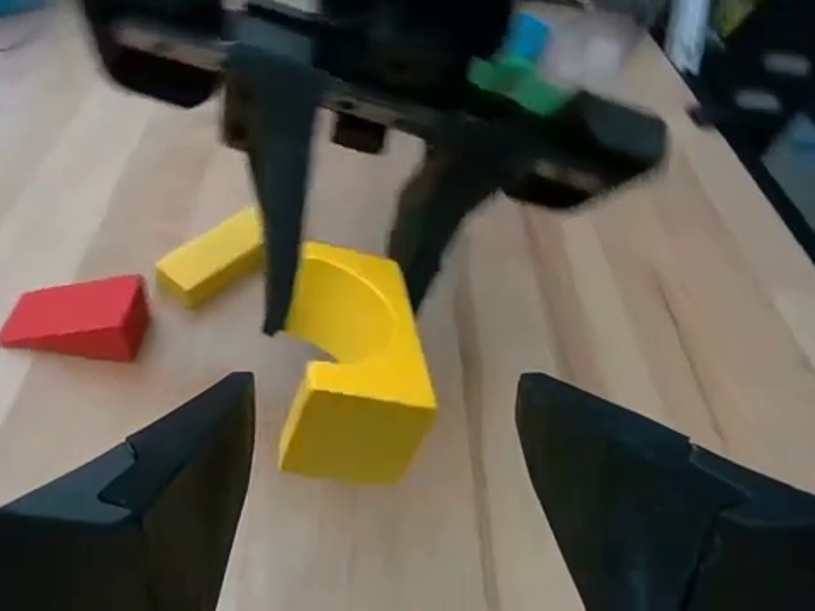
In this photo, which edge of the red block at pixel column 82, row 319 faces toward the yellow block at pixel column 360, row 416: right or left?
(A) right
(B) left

(A)

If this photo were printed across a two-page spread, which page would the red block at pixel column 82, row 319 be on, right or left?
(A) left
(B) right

(A)

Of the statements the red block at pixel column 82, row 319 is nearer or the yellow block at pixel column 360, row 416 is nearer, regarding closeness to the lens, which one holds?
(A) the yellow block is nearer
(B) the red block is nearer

(A)

